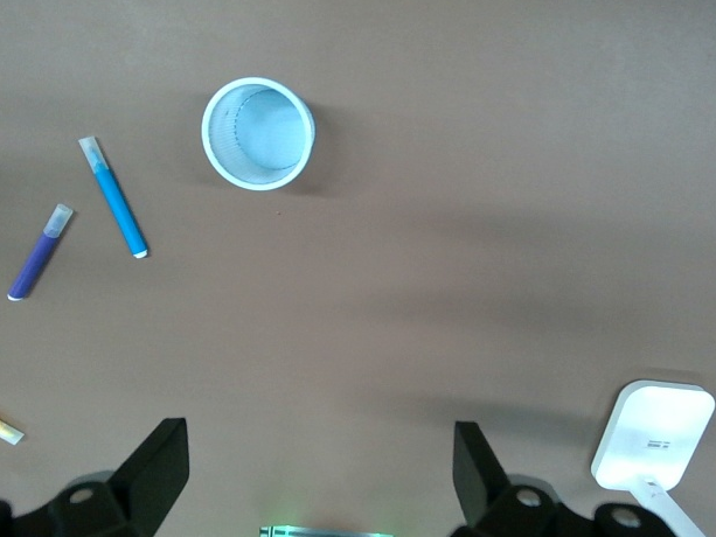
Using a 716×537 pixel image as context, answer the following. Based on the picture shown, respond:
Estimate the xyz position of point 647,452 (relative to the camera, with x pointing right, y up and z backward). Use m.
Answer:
(0.380, -0.242, -0.591)

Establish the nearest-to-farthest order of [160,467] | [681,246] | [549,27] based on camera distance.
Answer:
1. [160,467]
2. [549,27]
3. [681,246]

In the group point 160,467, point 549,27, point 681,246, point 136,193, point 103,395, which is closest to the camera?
point 160,467

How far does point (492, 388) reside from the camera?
573 mm

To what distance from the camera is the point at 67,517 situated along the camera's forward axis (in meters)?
0.098

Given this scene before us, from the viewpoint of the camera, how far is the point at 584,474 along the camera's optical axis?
2.052 feet

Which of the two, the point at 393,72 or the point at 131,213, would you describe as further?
the point at 131,213

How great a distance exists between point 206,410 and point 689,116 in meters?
0.645

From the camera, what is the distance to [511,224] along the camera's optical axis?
1.643 feet

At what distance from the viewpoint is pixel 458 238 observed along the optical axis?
0.505 metres

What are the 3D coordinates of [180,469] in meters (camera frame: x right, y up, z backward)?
(-0.057, -0.064, -0.143)

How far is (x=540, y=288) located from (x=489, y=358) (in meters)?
0.106

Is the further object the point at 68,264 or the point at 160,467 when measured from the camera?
the point at 68,264

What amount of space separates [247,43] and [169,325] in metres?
0.323

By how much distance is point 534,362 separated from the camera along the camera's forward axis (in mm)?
562

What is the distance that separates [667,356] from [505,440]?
0.752 feet

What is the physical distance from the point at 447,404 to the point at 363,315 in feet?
0.548

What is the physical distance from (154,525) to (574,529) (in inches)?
4.23

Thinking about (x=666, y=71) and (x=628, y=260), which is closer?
(x=666, y=71)

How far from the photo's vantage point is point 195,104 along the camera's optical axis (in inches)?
17.76

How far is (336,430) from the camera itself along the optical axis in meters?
0.589

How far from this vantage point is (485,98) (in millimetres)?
455

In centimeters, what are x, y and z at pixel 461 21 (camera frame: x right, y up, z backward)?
(9.9, 23.7, -43.0)
